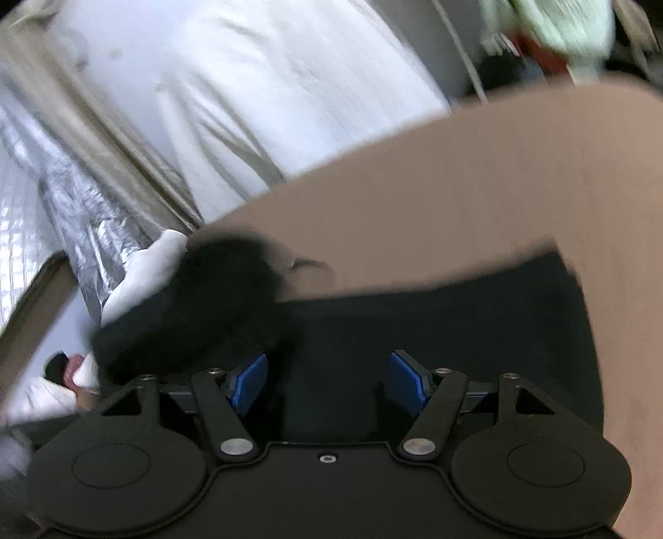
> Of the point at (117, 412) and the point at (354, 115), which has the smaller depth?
the point at (117, 412)
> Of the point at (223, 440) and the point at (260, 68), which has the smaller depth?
the point at (223, 440)
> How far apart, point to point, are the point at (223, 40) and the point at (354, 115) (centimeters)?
about 45.0 centimeters
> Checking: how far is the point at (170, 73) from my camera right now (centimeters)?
about 69.9 centimeters
